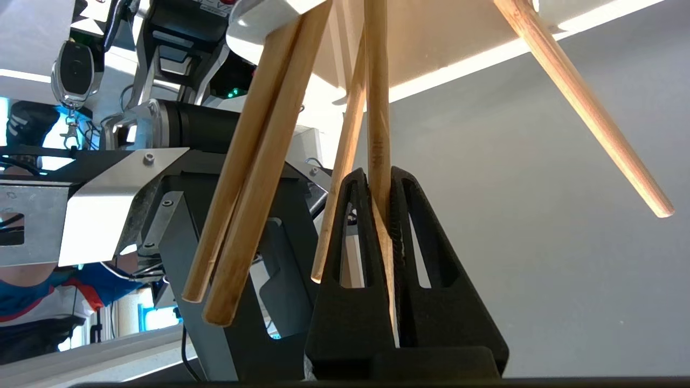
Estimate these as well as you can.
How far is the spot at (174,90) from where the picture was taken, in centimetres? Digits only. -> 64.2
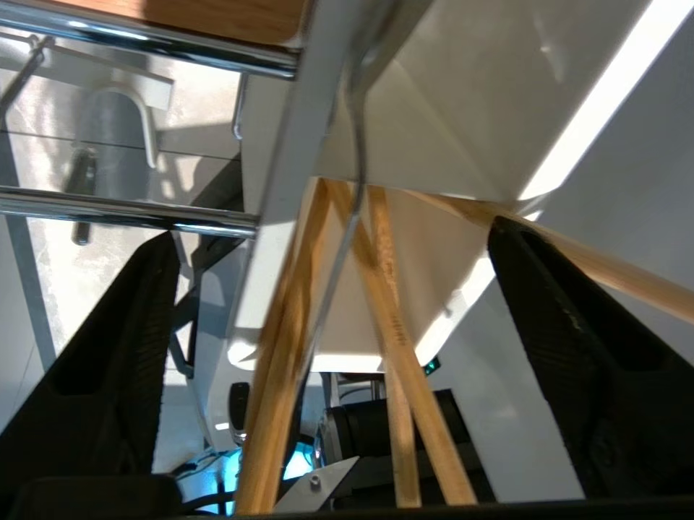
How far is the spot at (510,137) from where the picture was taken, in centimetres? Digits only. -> 12.8
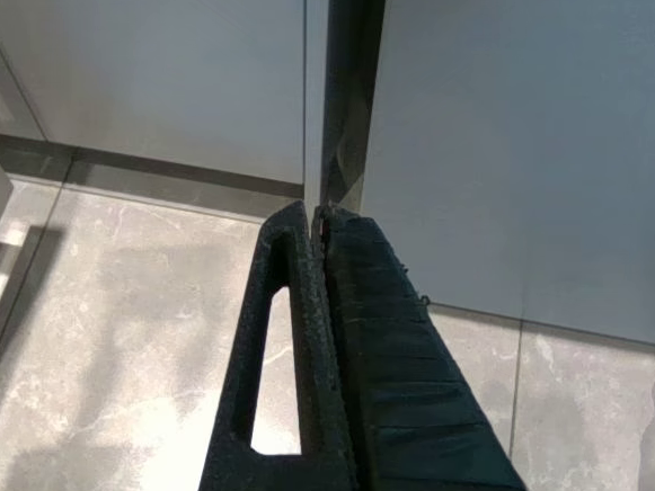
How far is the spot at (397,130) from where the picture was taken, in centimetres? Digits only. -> 54.7
